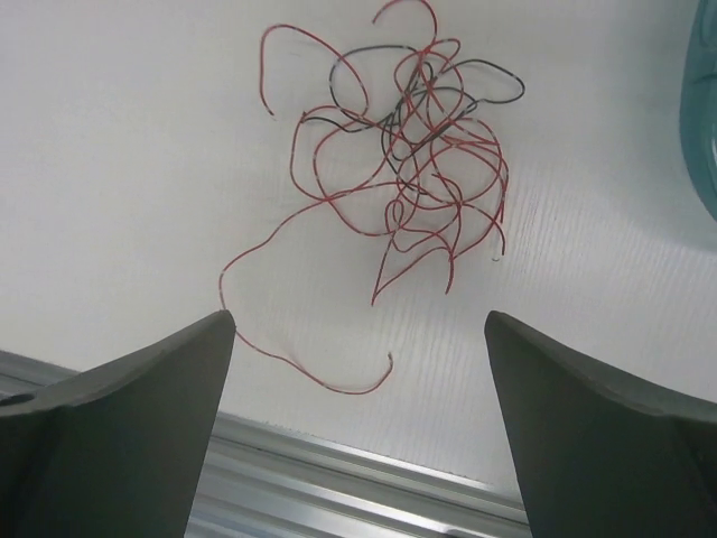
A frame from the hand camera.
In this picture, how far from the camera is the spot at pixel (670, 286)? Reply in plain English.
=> Measured from the camera, the spot at pixel (670, 286) is 269 mm away.
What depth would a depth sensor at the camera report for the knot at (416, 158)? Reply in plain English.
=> By my estimate, the knot at (416, 158) is 285 mm from the camera.
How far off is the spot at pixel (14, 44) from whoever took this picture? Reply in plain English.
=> In this image, the depth of the spot at pixel (14, 44) is roughly 329 mm.
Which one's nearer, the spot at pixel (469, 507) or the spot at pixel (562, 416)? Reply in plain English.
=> When the spot at pixel (469, 507) and the spot at pixel (562, 416) are compared by distance to the camera, the closer is the spot at pixel (562, 416).
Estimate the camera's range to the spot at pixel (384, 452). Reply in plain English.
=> The spot at pixel (384, 452) has a depth from the camera of 327 mm.
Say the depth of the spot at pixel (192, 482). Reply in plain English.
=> The spot at pixel (192, 482) sits 115 mm from the camera.
